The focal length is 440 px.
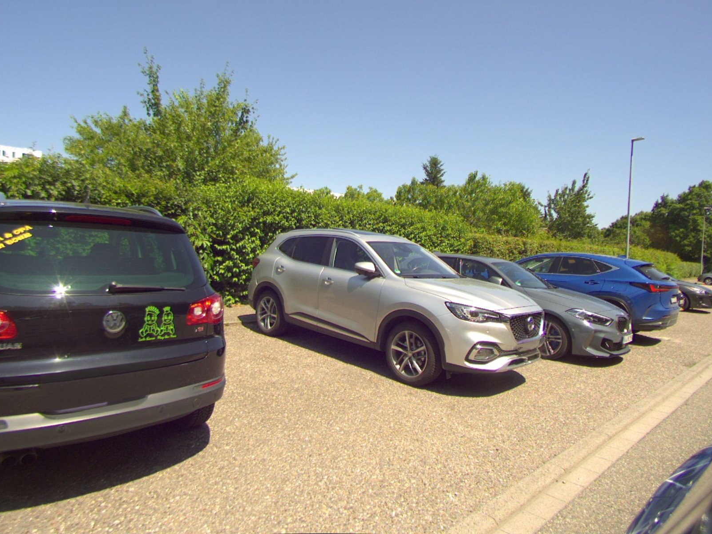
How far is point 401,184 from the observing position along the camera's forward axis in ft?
69.6

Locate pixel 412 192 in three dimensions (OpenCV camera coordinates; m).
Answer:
(2.58, -3.30, 20.63)

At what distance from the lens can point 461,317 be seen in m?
4.62

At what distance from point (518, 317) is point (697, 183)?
8831cm

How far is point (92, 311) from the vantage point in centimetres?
221

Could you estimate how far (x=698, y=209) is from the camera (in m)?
71.3

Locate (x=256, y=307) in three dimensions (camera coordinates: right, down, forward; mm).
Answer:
(-1608, 635, 7055)

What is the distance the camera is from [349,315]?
18.4ft

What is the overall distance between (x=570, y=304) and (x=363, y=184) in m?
40.3

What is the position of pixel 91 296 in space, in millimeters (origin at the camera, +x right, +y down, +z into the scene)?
(-1407, 150, 2262)

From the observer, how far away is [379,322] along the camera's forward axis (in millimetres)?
5250

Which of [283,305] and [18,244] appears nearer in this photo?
[18,244]

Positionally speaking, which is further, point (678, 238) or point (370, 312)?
point (678, 238)

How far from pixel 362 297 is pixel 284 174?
955 centimetres

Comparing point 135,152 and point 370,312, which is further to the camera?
point 135,152

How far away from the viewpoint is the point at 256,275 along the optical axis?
7.09 m

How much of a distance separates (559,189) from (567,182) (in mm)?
1103

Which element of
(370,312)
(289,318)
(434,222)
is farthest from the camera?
(434,222)

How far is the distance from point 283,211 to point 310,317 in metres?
3.84

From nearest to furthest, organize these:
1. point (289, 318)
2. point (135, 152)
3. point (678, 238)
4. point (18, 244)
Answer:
point (18, 244) < point (289, 318) < point (135, 152) < point (678, 238)

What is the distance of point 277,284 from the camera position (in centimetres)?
660

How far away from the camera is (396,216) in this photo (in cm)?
1185

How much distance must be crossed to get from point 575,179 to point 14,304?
33349mm
